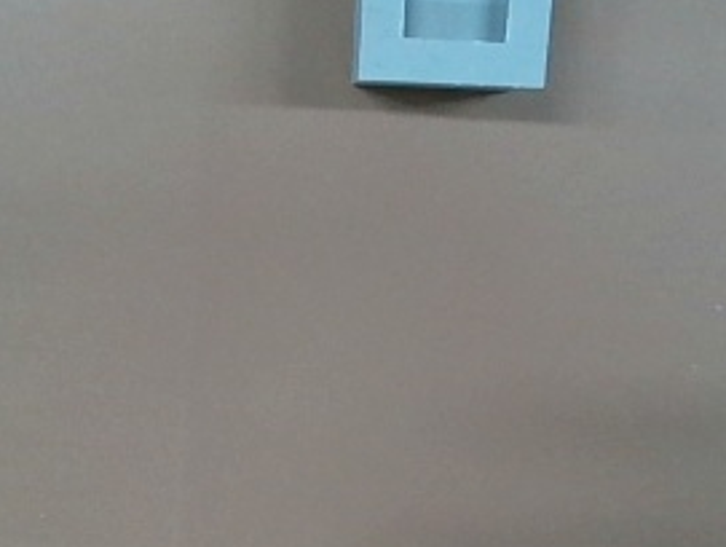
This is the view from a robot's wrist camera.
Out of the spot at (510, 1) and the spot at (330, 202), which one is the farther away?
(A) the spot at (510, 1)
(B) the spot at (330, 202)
(B) the spot at (330, 202)
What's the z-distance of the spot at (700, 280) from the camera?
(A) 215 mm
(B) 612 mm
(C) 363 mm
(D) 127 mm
(B) 612 mm
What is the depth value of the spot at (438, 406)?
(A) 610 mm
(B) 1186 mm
(A) 610 mm
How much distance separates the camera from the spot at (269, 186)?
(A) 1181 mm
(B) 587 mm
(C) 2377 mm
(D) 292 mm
(B) 587 mm
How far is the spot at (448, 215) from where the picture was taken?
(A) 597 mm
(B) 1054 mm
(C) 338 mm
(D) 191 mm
(A) 597 mm
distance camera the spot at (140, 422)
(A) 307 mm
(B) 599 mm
(B) 599 mm
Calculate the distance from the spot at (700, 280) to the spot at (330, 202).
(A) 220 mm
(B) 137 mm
(A) 220 mm
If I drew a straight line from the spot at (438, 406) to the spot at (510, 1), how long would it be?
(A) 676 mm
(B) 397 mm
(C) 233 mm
(C) 233 mm
